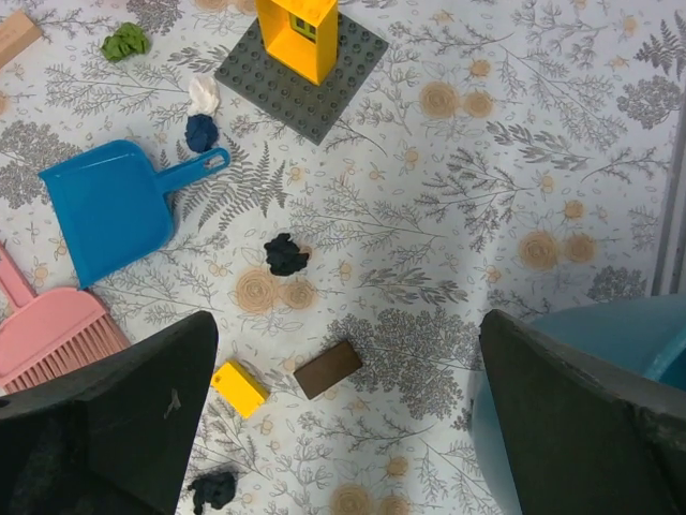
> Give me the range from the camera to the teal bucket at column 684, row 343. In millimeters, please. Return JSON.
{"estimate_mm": 177}
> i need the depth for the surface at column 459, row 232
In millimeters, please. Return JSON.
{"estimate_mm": 459}
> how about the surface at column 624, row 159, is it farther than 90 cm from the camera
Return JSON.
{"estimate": false}
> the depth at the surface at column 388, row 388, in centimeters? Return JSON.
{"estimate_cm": 44.3}
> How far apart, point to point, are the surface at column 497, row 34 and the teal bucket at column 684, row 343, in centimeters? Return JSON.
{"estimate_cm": 40.5}
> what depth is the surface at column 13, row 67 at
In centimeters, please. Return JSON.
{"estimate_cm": 48.1}
